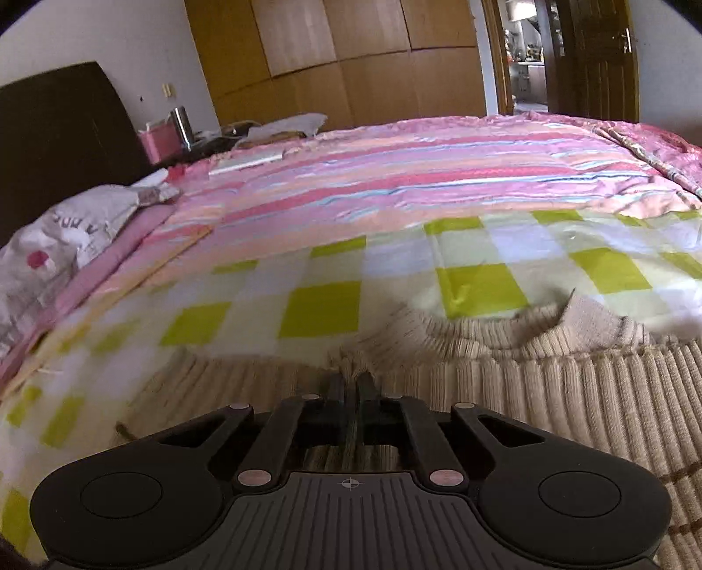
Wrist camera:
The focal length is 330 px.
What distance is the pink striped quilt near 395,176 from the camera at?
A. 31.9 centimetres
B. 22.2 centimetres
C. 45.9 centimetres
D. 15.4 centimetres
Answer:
C
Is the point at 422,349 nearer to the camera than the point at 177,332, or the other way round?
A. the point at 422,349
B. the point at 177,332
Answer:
A
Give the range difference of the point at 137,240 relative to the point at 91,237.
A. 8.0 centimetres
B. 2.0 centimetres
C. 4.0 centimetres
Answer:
A
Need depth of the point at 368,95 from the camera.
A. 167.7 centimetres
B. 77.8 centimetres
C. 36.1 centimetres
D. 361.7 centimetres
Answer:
A
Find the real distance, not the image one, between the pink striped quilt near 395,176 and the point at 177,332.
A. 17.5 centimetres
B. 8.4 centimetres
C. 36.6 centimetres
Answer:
C
